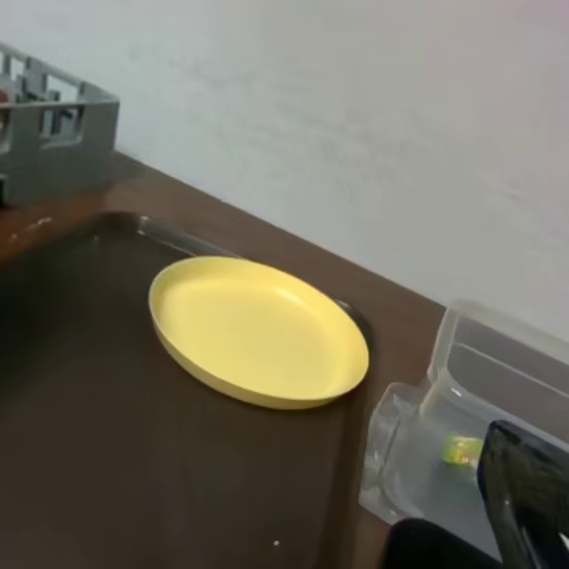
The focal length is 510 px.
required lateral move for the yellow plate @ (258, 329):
right
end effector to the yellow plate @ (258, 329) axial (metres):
0.305
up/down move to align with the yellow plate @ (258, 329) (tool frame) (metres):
0.144 down
